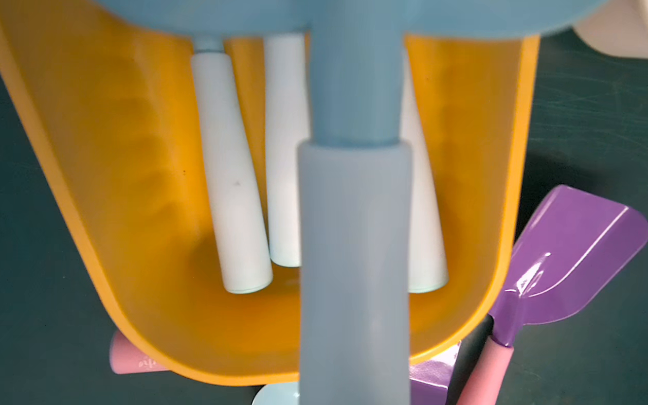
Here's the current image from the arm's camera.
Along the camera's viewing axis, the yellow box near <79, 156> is 136 millimeters out.
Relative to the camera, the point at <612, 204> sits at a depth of 175 millimeters.
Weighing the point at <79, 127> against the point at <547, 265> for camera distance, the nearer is the point at <79, 127>.
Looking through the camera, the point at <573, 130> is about 182 millimeters away.
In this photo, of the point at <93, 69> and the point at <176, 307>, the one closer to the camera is the point at <93, 69>.
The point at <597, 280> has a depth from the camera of 190 millimeters.
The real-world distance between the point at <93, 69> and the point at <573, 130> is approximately 228 millimeters.
